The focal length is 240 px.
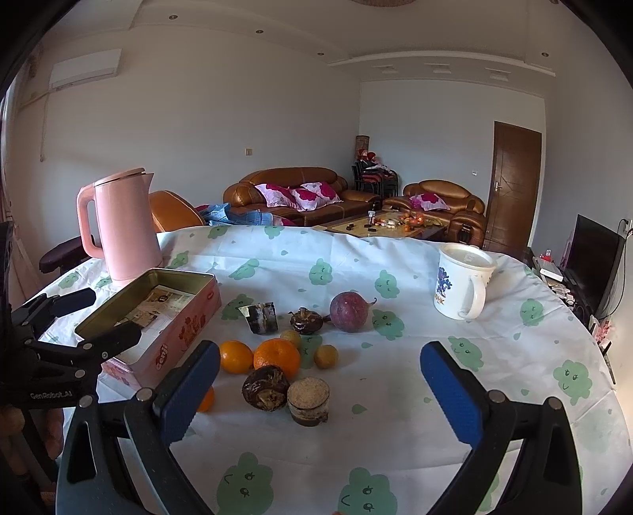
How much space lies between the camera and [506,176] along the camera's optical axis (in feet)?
9.304

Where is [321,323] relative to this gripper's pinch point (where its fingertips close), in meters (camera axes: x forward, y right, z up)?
(0.177, 0.002, -0.028)

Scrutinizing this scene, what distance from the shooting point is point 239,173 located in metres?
2.716

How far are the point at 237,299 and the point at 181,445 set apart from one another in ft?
0.812

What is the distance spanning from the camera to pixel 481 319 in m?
0.320

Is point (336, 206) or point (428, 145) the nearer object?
point (336, 206)

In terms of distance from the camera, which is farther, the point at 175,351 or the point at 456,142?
the point at 456,142

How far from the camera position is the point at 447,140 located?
10.662ft

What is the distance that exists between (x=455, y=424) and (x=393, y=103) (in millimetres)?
4909

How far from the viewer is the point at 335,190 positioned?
3.518m

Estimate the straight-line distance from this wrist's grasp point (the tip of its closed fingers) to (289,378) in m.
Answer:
0.119

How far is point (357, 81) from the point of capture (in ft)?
12.086

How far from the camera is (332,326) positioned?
0.318 m

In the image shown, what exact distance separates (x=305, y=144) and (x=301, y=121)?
1.242ft

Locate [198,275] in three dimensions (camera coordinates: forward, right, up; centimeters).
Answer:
(35.4, -19.3, -0.3)

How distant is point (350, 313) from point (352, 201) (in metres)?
3.269

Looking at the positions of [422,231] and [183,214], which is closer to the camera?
[183,214]

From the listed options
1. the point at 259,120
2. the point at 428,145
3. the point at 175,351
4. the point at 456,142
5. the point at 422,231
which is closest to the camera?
the point at 175,351

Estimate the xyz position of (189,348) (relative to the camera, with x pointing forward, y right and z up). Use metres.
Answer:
(0.265, -0.163, -0.094)

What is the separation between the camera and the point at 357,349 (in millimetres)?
278

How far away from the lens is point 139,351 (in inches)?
9.40

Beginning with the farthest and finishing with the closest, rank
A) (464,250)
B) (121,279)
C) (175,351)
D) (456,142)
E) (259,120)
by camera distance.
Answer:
1. (456,142)
2. (259,120)
3. (121,279)
4. (464,250)
5. (175,351)

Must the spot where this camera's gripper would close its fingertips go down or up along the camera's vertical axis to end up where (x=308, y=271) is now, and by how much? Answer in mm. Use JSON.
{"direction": "up", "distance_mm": 40}

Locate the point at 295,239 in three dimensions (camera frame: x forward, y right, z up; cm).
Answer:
(48.3, -4.8, 6.6)

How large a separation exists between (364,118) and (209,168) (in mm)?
3246

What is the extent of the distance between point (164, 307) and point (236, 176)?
277.6cm

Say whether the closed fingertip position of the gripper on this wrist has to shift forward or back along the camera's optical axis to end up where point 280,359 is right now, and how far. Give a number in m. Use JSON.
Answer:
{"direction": "forward", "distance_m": 0.092}
